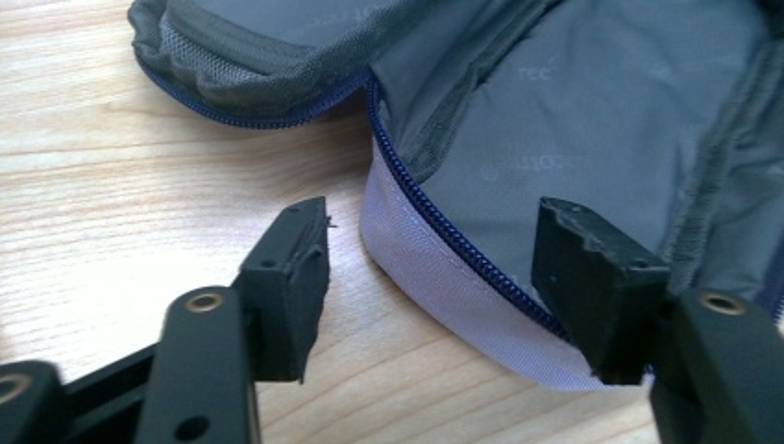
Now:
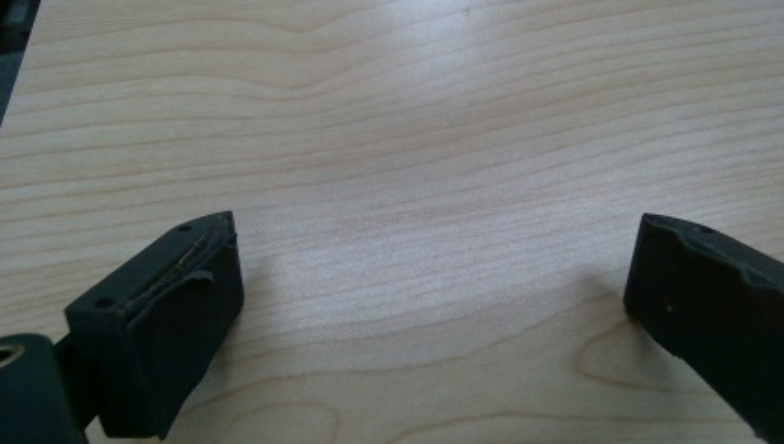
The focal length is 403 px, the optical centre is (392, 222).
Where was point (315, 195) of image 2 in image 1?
out of view
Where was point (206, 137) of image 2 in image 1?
out of view
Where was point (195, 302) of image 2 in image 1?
on the gripper
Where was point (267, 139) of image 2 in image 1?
out of view
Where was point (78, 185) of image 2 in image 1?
out of view
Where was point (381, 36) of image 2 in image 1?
out of view
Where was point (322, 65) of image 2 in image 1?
out of view
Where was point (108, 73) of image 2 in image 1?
out of view
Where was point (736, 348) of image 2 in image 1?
on the gripper
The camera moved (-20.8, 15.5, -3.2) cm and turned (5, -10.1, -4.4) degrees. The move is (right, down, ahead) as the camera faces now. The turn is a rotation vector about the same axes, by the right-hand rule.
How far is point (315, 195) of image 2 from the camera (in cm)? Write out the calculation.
Same point in image 1: out of view, so can't triangulate
Depth ≈ 10.9 cm
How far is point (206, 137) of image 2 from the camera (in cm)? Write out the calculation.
Same point in image 1: out of view, so can't triangulate
Depth ≈ 11.7 cm
